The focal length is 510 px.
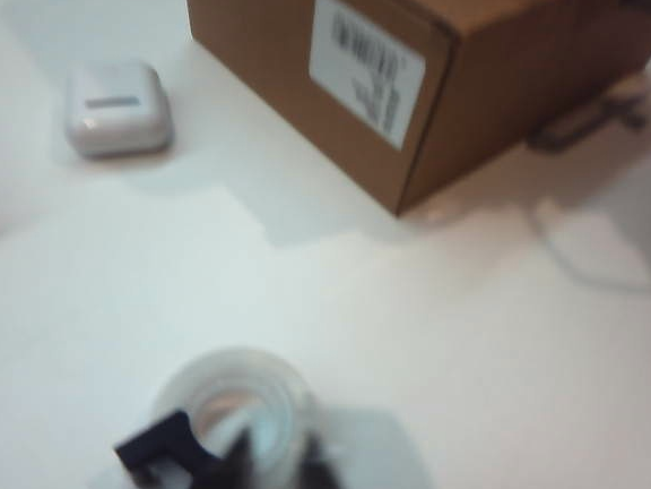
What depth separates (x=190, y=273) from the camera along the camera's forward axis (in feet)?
0.681

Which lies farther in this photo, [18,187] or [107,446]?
[18,187]

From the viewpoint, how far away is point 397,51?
18.5 cm

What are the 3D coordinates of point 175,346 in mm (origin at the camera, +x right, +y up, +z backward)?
(-54, -37, -187)

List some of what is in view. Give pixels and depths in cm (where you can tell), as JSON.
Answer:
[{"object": "transparent tape", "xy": [231, 417]}, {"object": "brown cardboard box", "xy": [410, 71], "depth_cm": 18.5}, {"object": "table", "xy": [433, 344], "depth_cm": 19.9}, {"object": "white oblong gadget", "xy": [118, 108], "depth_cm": 23.0}]

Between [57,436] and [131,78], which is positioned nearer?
[57,436]

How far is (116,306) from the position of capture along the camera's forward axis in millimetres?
194

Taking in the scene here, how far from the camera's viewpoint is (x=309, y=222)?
23.2 cm

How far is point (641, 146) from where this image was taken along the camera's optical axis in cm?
30.0

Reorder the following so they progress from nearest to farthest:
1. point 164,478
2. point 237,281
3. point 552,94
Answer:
point 164,478
point 237,281
point 552,94

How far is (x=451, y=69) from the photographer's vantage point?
6.83 inches

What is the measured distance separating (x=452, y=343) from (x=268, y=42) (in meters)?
0.163

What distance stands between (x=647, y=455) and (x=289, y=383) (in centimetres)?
12.8

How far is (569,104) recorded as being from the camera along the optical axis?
29.4cm

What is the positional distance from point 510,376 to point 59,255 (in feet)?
0.597

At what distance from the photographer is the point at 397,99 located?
0.644 feet

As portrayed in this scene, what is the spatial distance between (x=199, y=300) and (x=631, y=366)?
6.78 inches

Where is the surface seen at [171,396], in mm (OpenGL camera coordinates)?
(-50, -49, -167)
